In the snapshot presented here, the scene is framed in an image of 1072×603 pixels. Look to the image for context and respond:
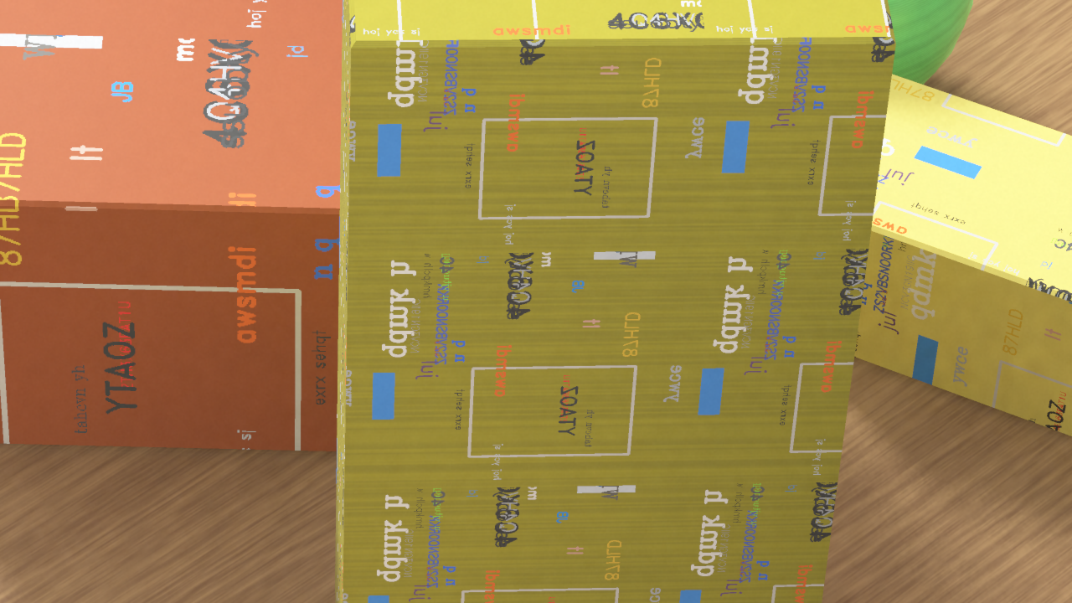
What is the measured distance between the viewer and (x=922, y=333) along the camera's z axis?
32.29 inches

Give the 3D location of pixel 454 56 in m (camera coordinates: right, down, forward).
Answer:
(-0.013, -0.038, 0.644)

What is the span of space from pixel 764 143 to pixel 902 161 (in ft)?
0.547

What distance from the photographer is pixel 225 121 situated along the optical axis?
2.562 ft

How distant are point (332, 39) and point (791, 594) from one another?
0.480 feet

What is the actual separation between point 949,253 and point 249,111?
0.451 feet

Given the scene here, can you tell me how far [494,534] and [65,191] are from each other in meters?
0.109

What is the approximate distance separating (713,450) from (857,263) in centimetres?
4.8

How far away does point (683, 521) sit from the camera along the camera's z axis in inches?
28.33

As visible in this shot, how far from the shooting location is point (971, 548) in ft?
2.617

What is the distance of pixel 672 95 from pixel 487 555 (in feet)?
0.354

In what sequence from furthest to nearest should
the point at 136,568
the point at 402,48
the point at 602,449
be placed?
the point at 136,568
the point at 602,449
the point at 402,48

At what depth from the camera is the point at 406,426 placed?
699mm

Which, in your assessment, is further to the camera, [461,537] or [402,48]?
[461,537]

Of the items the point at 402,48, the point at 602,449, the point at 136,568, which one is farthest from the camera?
the point at 136,568

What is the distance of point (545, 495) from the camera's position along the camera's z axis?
713 mm

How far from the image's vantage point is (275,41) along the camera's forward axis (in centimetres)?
79.8

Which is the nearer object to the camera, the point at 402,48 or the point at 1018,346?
the point at 402,48

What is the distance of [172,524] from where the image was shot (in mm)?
793

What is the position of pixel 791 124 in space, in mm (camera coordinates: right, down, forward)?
(40, -28, 658)

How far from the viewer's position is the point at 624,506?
2.349ft

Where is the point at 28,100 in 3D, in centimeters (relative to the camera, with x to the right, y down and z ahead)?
(-9.5, -3.8, 78.3)

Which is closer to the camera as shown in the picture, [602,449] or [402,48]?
[402,48]
